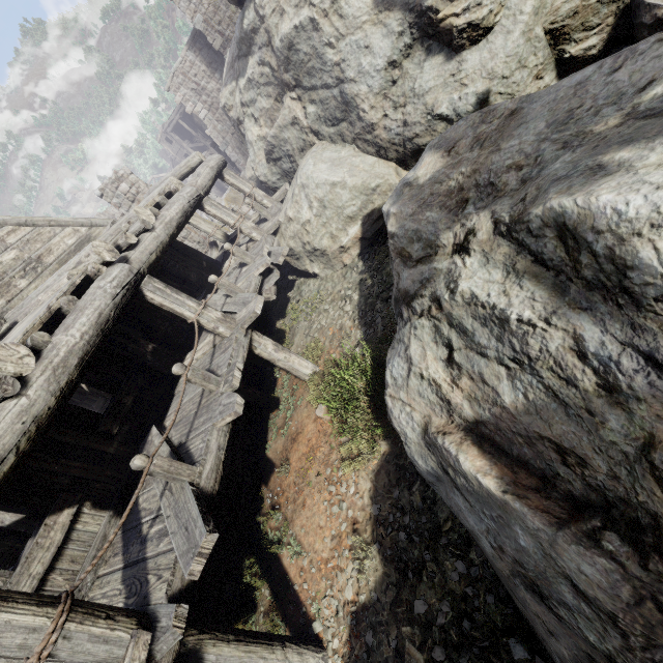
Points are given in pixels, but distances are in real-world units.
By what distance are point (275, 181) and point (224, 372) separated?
8524 mm

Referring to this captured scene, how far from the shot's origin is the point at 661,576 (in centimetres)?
140

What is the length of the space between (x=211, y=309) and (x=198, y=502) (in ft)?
11.6

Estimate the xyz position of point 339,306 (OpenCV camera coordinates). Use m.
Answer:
(0.19, -0.63, 8.27)

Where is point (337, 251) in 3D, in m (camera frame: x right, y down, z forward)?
(0.15, -2.11, 8.70)

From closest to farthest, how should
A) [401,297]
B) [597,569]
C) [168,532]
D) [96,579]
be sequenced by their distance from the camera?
[597,569]
[401,297]
[168,532]
[96,579]

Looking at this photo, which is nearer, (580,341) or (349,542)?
(580,341)

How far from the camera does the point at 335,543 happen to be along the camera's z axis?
5086mm

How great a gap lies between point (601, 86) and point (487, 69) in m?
4.87

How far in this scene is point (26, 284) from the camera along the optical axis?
22.4 ft

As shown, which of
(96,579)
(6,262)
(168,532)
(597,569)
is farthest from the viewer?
(6,262)

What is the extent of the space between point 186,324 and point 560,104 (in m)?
8.74

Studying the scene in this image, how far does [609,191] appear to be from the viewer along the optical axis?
54.4 inches

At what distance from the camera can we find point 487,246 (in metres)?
2.25

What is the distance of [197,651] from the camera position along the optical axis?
3.44 m

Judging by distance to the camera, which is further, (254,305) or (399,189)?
(254,305)

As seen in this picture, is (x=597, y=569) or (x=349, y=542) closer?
(x=597, y=569)

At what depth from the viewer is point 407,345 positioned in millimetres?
3295

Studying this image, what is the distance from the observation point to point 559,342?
177 cm

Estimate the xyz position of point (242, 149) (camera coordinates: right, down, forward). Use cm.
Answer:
(-663, -1361, 2481)

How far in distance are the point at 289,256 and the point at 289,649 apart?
27.9 feet

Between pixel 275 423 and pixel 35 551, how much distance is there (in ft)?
14.6

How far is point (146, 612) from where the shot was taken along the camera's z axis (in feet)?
11.5
